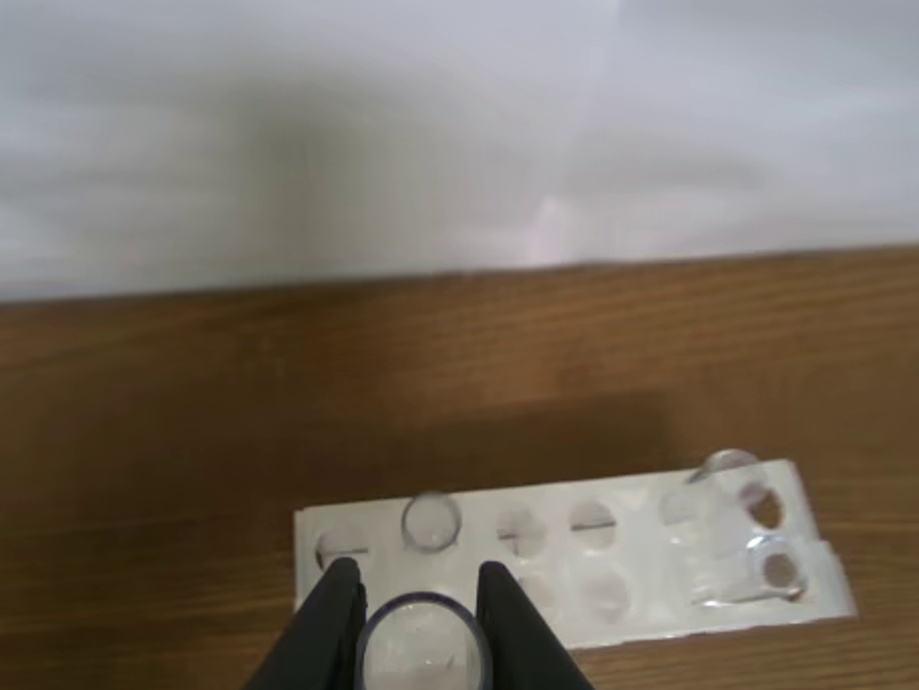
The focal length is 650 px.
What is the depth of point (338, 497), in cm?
31.0
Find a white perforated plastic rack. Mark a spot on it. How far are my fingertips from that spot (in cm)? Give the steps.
Where the fingertips would meet: pixel (420, 601), depth ≈ 9.6 cm
White perforated plastic rack: pixel (680, 552), depth ≈ 21.7 cm
Forward = object depth − fingertip depth = 21.7 − 9.6 = 12.1 cm
Right of the fingertips ≈ 8.7 cm
Down from the fingertips ≈ 2.8 cm
Straight-line distance = √(forward² + right² + down²) = √(12.1² + 8.7² + 2.8²) = 15.2 cm
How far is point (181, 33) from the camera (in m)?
0.232
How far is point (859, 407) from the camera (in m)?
0.339
